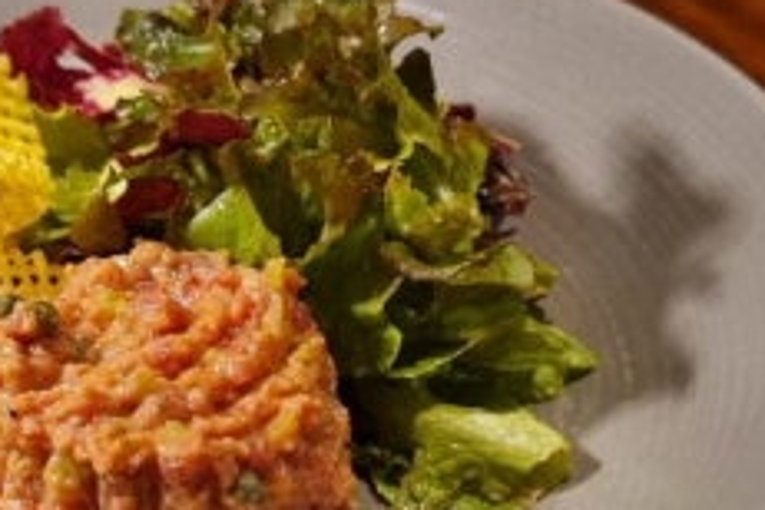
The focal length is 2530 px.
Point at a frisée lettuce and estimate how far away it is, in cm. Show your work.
Position in the image: (329, 203)
Endpoints: (57, 11), (567, 475)
Span in the image = √((567 - 57)² + (475 - 11)²) = 689 px
Real span ≈ 12.8 cm
Depth = focal length × real span / span in the image = 2530 × 12.8 / 689 = 47.0 cm
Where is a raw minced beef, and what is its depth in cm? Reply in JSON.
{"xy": [160, 458], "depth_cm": 40.1}
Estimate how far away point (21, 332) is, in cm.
42.1
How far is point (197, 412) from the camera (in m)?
0.41
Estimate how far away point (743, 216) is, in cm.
47.8
